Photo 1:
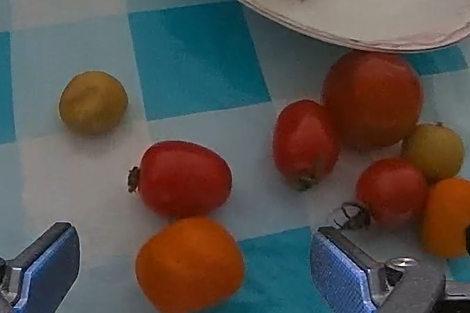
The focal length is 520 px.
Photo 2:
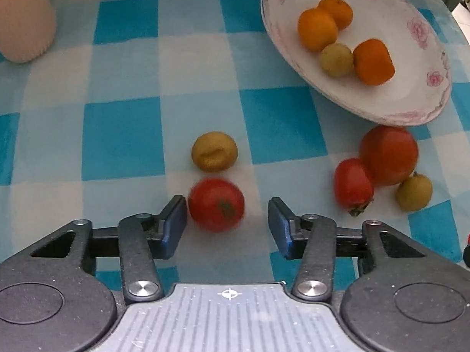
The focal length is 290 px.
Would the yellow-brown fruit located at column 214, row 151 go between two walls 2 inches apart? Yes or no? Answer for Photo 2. Yes
